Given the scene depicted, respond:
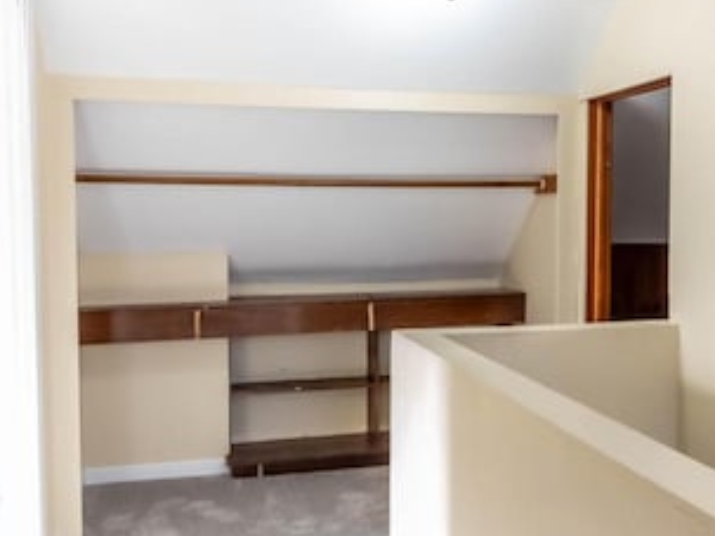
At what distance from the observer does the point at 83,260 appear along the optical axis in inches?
181

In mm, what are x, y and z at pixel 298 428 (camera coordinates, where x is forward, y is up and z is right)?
(5036, -871, -304)

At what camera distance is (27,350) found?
128 inches

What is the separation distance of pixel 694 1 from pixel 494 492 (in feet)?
6.37

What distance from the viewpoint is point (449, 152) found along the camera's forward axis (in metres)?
4.33

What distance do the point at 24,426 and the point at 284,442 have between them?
1.85 metres

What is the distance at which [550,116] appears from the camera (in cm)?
420

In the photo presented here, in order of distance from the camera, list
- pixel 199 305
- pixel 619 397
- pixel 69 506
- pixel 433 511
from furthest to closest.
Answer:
pixel 199 305, pixel 69 506, pixel 619 397, pixel 433 511

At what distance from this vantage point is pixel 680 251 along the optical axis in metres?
3.12

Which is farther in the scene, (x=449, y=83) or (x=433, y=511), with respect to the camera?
(x=449, y=83)

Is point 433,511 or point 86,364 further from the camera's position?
point 86,364

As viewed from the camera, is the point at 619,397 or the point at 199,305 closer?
the point at 619,397

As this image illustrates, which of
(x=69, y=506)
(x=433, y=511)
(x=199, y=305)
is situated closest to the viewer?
(x=433, y=511)

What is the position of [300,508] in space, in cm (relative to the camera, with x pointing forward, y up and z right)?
(407, -105, -23)

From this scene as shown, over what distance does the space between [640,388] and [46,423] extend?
217 centimetres

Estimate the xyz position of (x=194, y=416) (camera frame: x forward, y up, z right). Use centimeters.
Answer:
(468, -74, -79)

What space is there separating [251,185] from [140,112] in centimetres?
63

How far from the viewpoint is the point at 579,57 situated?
3800 mm

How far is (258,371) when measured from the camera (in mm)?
4984

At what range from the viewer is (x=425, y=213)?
182 inches

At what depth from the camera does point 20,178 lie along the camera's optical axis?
315 cm

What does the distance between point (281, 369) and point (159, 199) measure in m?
1.21

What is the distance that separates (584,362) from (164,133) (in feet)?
6.82
